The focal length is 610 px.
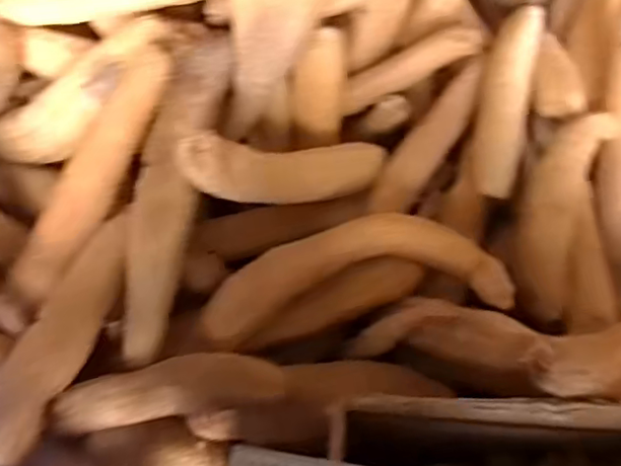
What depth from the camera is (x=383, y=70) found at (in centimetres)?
86.9

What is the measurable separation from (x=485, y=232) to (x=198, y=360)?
459 millimetres

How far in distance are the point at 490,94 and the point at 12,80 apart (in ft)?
2.298

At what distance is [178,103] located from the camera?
74.1 centimetres

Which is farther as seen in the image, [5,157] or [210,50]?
[5,157]

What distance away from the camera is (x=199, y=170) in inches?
26.07

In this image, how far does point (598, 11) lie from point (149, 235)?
0.739 metres

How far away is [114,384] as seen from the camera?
2.259ft

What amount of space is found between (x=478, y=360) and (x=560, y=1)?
63.9 centimetres

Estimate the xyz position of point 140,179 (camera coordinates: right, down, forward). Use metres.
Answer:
(-0.214, -0.067, 0.768)

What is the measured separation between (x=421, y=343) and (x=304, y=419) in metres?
0.169

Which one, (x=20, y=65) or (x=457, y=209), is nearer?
(x=457, y=209)

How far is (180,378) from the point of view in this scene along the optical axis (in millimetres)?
666

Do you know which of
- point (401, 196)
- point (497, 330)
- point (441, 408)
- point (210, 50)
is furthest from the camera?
point (401, 196)

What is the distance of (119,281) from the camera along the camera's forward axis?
2.469 ft

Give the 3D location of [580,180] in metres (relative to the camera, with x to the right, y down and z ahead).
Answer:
(0.351, -0.068, 0.789)

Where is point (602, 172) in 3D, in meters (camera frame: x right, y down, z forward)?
(0.411, -0.085, 0.857)

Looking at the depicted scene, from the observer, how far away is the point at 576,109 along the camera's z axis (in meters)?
0.822

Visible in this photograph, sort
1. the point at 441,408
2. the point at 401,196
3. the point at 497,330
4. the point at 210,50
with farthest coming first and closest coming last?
1. the point at 401,196
2. the point at 210,50
3. the point at 497,330
4. the point at 441,408

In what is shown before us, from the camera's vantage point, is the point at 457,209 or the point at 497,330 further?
the point at 457,209

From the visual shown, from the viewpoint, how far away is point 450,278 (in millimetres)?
789

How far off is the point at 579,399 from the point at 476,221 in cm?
30.5

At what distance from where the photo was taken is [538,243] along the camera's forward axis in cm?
77.1
